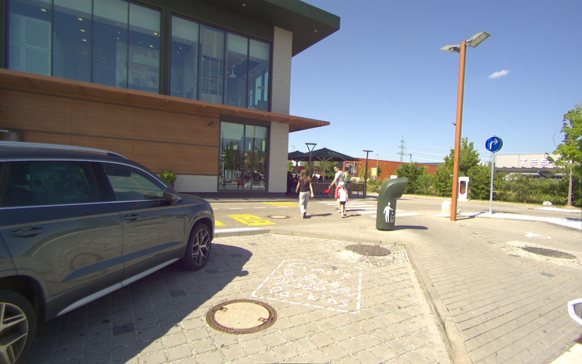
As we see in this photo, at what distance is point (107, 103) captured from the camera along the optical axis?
1188 centimetres

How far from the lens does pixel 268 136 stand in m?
15.8

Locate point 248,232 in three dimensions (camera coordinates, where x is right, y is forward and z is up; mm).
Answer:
(-1038, 6856, -1056)

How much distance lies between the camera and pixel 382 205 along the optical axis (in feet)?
25.4

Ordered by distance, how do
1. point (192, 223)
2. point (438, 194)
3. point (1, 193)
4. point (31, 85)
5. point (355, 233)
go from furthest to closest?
point (438, 194) > point (31, 85) > point (355, 233) > point (192, 223) > point (1, 193)

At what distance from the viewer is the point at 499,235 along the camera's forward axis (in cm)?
779

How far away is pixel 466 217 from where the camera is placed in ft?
34.9

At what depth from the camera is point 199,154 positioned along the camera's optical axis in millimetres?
13927

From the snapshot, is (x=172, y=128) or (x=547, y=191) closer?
(x=172, y=128)

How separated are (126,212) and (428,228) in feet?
24.6

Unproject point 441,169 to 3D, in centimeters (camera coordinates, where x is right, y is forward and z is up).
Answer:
(1416, 2854, 138)

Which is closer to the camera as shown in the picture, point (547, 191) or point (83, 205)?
point (83, 205)

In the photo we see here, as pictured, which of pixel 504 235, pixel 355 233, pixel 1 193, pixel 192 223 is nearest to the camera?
pixel 1 193

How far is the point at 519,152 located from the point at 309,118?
263 feet

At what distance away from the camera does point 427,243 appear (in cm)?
628

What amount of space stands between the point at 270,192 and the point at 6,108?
10.9 metres

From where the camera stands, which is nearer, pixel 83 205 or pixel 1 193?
pixel 1 193

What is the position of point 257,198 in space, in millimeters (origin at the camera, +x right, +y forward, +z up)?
(-1721, 14195, -669)

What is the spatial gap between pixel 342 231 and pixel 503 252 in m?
3.27

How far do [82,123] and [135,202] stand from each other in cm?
1088

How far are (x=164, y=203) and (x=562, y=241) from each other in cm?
887

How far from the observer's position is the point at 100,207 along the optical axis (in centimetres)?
276

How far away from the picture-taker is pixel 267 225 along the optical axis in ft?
25.1
